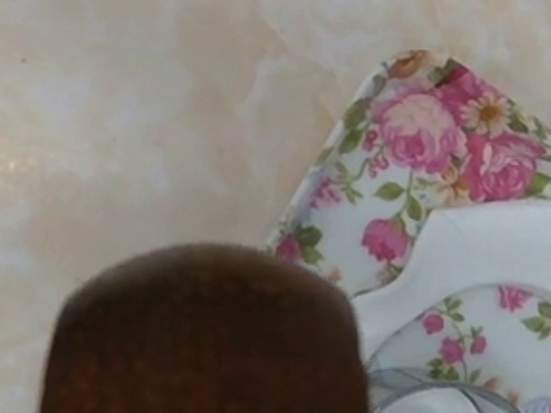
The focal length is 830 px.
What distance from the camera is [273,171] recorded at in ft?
0.882

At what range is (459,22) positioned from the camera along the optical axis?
11.23 inches

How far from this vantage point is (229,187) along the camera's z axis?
0.265 meters

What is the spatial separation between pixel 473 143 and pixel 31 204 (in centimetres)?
14.5

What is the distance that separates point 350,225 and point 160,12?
89 mm

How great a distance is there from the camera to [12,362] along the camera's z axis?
0.247 metres

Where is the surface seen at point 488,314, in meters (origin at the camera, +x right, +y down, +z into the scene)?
(0.073, 0.037, 0.283)

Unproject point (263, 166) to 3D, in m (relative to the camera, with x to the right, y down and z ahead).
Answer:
(-0.004, -0.012, 0.268)

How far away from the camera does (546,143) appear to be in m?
0.279

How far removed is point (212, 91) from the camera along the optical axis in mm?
264

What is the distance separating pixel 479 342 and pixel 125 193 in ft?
0.423

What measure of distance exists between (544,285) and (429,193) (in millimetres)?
51

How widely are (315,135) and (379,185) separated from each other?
1.05 inches

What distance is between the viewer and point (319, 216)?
27.1 cm

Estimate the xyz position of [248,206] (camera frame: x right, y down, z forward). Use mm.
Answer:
(-9, 0, 266)

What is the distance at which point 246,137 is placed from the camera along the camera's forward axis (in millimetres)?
267

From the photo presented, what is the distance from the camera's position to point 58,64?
0.252 metres

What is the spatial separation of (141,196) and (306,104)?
0.061 m
